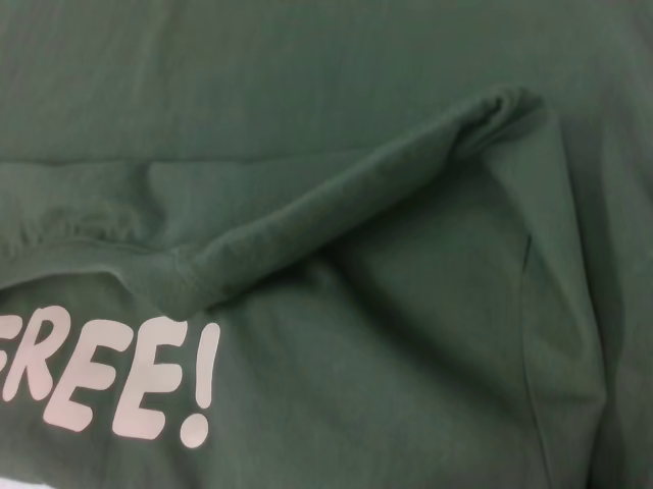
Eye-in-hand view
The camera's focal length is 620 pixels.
Based on this photo, what's the distance between point x=532, y=404 and point x=291, y=82? In meters, please.
Answer:
0.193
Based on this photo, what's the distance between point x=628, y=418 and point x=546, y=280? In meters, please.
Answer:
0.052
Based on this photo, what's the distance between point x=404, y=32 and point x=484, y=392? In meters, please.
Answer:
0.172
Is it the case that point x=628, y=418 lies farther from the camera than point x=619, y=99?
Answer:
no
